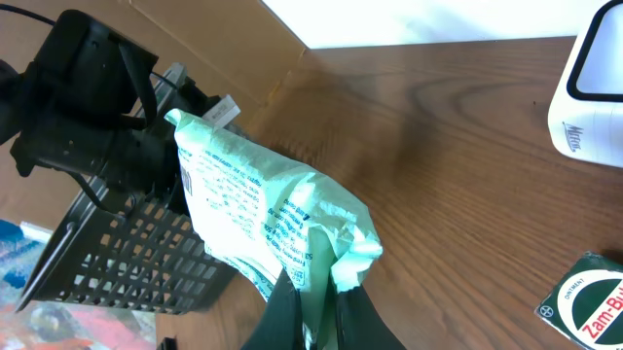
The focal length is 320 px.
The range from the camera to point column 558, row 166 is 12 inches.
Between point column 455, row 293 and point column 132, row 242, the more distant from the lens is point column 132, row 242.
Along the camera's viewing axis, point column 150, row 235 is 19 inches out.
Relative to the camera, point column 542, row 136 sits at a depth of 13 inches.
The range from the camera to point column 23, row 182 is 30 inches.
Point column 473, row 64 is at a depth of 18 inches.
